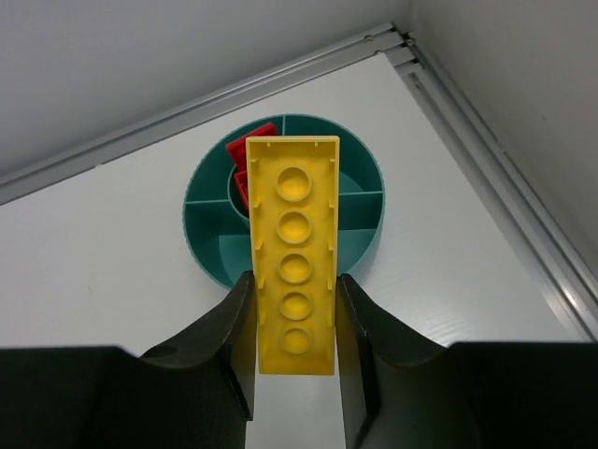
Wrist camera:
Can I get the width of the yellow plate?
[a] 5.3 centimeters [b] 3.0 centimeters [c] 1.7 centimeters
[b] 3.0 centimeters

Work out whether the yellow plate or the teal divided dish is the more distant one.
[a] the yellow plate [b] the teal divided dish
[b] the teal divided dish

Give the 3D distance separating the desk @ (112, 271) and the yellow plate @ (294, 182).
[a] 56.7 centimeters [b] 31.1 centimeters
[b] 31.1 centimeters

